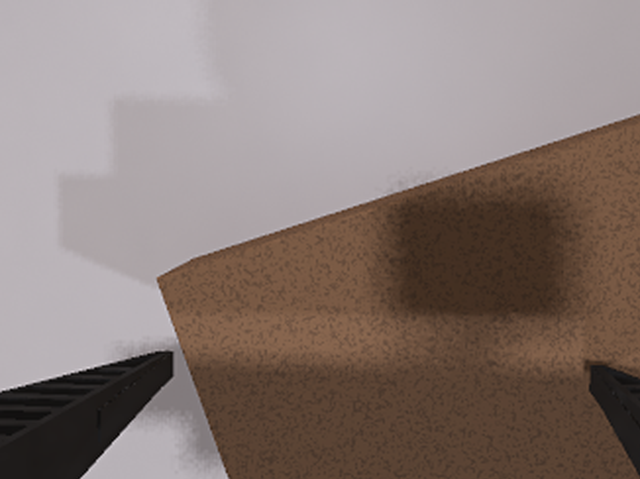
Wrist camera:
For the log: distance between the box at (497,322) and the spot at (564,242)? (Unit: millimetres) 28 millimetres.
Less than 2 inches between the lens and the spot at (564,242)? No.
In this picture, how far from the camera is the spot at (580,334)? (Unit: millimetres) 128 millimetres.
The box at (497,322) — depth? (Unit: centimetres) 13.1 centimetres.
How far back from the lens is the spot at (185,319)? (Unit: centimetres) 14.6 centimetres.
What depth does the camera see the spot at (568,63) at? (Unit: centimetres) 13.7 centimetres.
